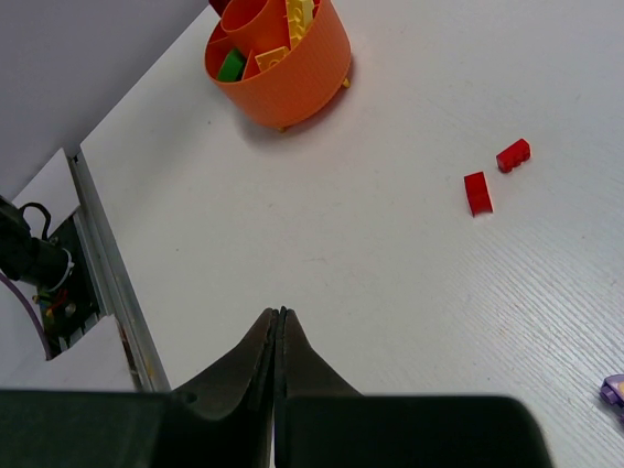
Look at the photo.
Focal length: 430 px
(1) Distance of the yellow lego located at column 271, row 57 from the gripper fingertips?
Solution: around 14.5in
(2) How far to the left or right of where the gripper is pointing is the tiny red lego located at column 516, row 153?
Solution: right by 7.1in
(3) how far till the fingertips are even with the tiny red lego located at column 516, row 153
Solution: around 8.3in
